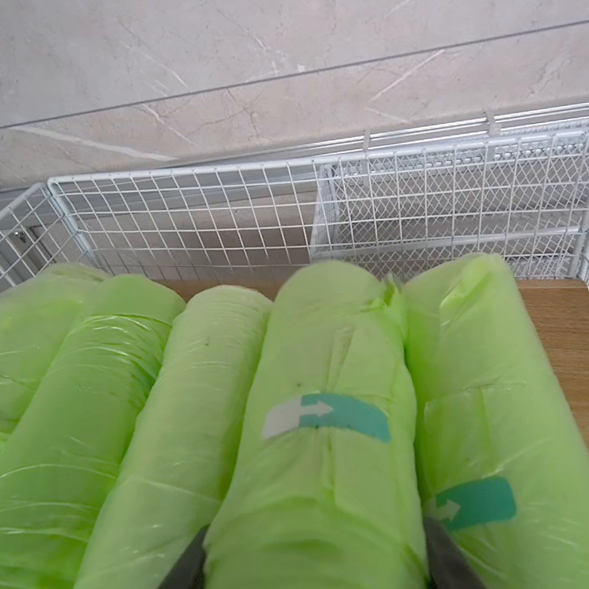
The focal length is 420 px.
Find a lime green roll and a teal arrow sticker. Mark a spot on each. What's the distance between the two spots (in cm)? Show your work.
Lime green roll: at (513, 491), depth: about 9.8 cm
Teal arrow sticker: at (313, 410), depth: about 9.5 cm
Offset across the image: about 5.0 cm
Depth offset = 9.8 - 9.5 = 0.3 cm
Straight-line distance = sqrt(offset across the image^2 + depth offset^2) = sqrt(5.0^2 + 0.3^2) = 5.0 cm
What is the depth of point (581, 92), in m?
0.305
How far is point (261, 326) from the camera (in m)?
0.167
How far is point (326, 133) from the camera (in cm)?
34.3
